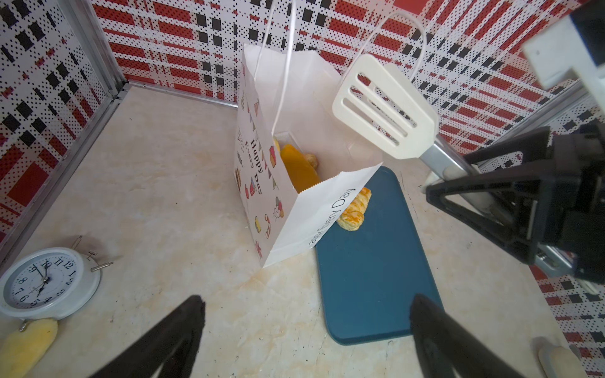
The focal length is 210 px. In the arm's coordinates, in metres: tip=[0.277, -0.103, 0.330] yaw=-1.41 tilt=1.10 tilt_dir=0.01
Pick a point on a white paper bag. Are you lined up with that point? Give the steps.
White paper bag: pixel (290, 218)
Going straight down, the gripper lands at: (252, 337)
Offset right in the picture ≈ 0.013 m
Offset up in the picture ≈ 0.095 m
Picture right, in the arm's axes = (cos(yaw), sin(yaw)) = (cos(-1.41), sin(-1.41)) = (0.160, -0.987)
Picture up, in the arm's axes = (-sin(yaw), cos(yaw)) = (0.987, 0.160)
Move = offset right * picture right + offset up * picture up = 0.013 * (0.160, -0.987) + 0.095 * (0.987, 0.160) = (0.096, 0.002) m
Goal = tip + move = (0.277, -0.103) + (0.096, 0.002) = (0.373, -0.101) m
Length of the move = sqrt(0.096^2 + 0.002^2) = 0.096 m
Lined up (within 0.02 m)? 0.096 >= 0.02, so no
